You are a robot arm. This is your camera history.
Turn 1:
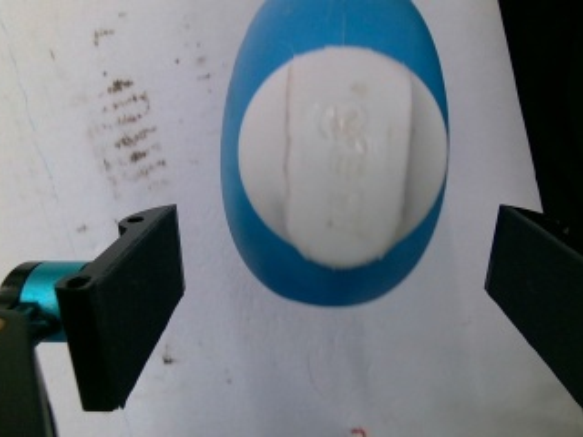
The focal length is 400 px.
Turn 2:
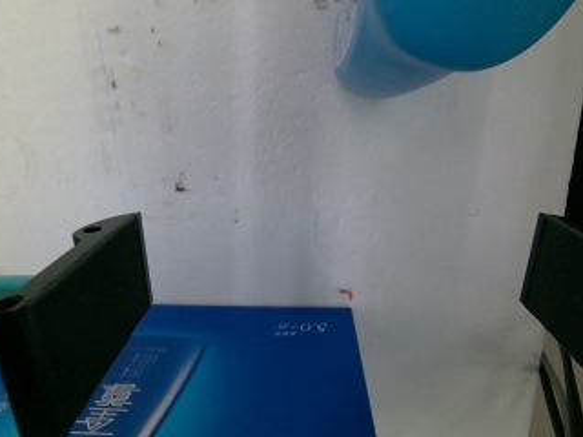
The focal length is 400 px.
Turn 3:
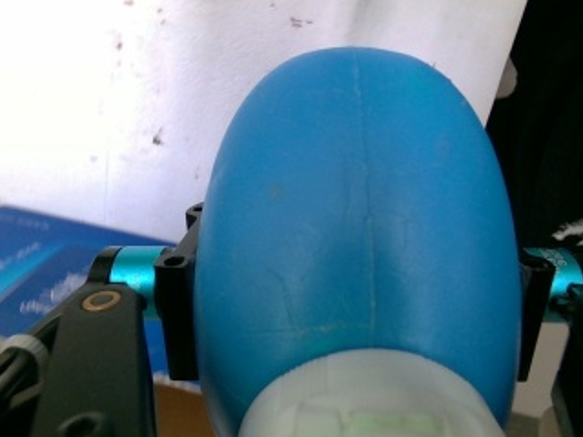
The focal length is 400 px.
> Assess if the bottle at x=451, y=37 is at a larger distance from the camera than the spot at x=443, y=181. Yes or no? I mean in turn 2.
No
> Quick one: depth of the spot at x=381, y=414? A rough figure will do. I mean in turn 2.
Depth: 304 mm.
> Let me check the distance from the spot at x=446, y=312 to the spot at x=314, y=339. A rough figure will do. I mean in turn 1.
About 87 mm, straight-line.
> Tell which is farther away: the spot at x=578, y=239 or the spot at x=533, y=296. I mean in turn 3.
The spot at x=578, y=239 is the more distant one.
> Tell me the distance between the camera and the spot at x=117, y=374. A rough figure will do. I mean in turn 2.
Somewhere near 211 mm.
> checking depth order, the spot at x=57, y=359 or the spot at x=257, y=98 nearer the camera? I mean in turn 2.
The spot at x=57, y=359 is closer to the camera.
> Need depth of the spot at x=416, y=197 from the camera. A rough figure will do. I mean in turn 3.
Somewhere near 71 mm.
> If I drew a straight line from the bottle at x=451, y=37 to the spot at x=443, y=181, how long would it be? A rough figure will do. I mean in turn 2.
Roughly 180 mm.
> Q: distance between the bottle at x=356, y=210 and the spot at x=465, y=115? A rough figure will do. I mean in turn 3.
About 35 mm apart.
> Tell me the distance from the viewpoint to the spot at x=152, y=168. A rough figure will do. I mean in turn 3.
Depth: 333 mm.
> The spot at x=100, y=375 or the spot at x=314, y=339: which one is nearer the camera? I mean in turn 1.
The nearer one is the spot at x=100, y=375.
